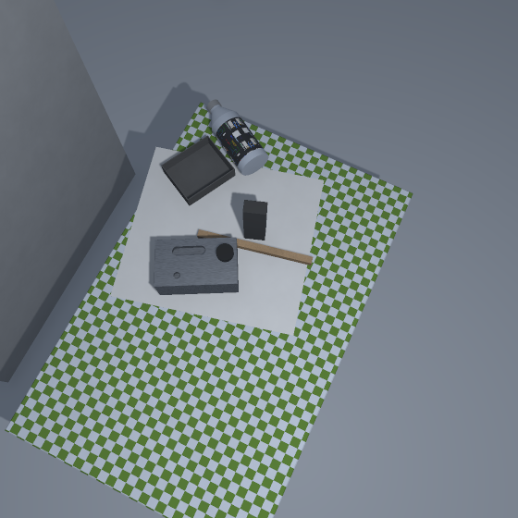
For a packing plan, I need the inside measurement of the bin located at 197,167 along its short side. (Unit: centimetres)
9.4cm
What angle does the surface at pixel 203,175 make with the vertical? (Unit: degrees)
90°
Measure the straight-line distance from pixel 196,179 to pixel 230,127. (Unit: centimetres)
13.0cm
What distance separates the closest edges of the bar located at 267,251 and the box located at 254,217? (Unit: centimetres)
0.9cm
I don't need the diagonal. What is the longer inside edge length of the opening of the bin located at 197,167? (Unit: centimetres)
11.4cm
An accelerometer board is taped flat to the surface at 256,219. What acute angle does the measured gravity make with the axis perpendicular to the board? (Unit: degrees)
90°
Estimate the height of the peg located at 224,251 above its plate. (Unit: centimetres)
1.2cm
